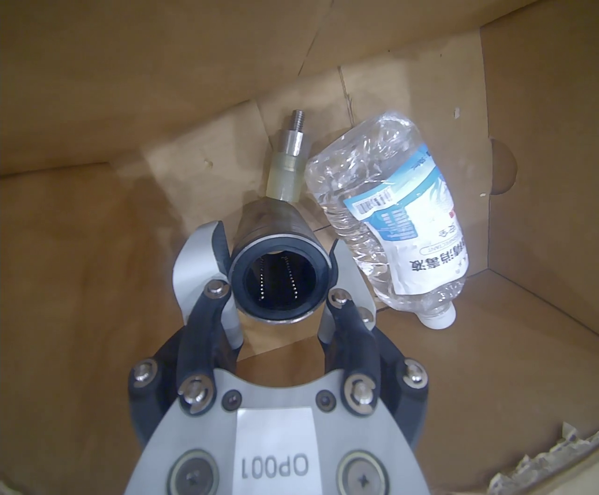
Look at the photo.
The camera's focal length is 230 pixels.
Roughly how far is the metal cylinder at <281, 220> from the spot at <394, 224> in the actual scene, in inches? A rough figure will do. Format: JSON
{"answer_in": 3}
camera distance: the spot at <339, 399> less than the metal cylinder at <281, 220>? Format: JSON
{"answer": true}
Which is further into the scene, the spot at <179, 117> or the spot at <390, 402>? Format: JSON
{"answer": "spot at <179, 117>"}
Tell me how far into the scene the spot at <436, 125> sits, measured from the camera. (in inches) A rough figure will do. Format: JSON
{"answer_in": 7}
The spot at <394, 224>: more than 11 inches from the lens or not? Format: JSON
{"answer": false}
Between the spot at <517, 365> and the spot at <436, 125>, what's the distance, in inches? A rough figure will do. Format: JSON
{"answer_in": 7}
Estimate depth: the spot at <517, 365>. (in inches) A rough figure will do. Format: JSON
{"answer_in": 6}
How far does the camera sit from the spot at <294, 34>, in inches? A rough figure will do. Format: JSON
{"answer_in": 3}
